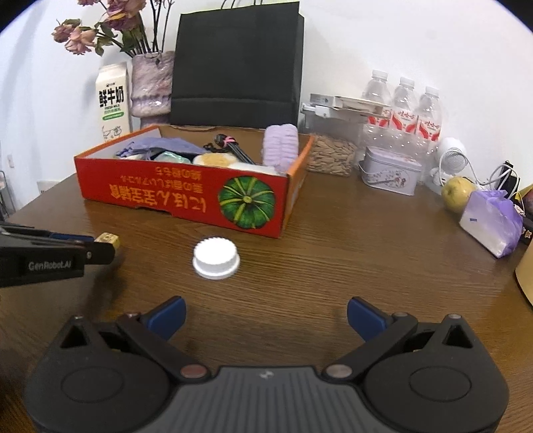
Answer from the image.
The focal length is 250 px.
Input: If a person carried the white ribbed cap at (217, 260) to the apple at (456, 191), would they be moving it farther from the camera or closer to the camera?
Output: farther
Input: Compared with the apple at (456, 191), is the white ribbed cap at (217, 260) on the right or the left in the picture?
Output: left
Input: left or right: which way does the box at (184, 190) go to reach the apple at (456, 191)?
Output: right
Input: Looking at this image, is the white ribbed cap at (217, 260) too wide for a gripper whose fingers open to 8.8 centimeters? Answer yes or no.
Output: No.
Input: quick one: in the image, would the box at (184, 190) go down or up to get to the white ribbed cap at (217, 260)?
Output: down
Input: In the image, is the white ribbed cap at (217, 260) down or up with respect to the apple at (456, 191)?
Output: down
